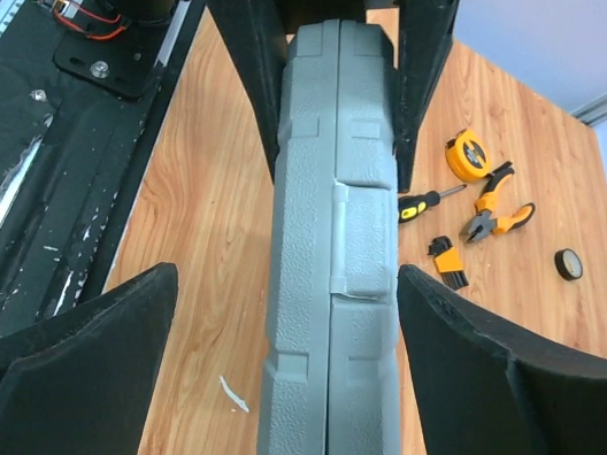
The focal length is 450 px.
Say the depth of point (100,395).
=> 0.095 m
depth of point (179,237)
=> 0.353 m
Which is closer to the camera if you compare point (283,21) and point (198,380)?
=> point (283,21)
